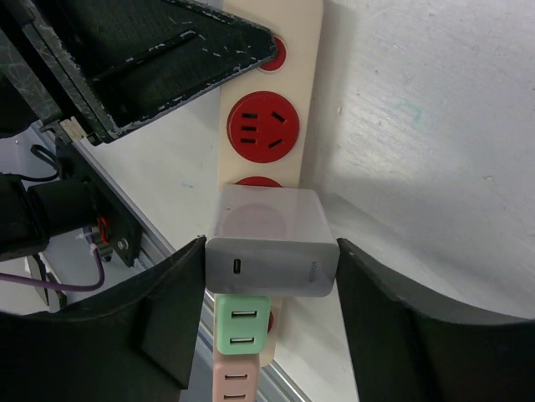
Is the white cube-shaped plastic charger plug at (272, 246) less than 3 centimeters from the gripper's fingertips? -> yes
